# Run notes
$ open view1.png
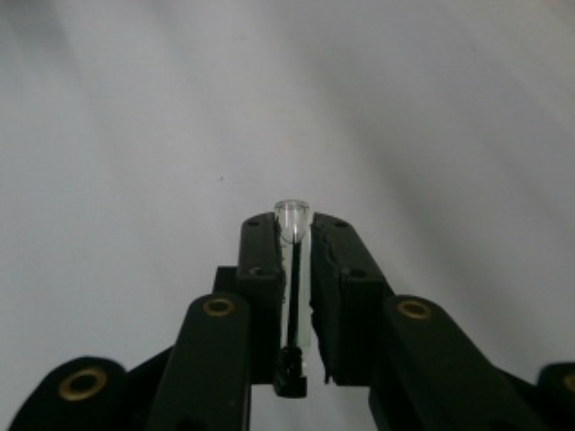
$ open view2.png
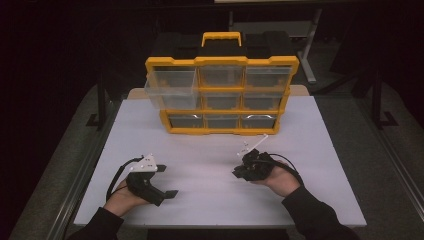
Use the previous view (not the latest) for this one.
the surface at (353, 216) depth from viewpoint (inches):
6.1
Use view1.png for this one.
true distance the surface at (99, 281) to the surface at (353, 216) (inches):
4.0
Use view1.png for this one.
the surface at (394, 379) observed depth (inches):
2.6
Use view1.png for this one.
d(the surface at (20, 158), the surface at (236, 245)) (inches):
4.2
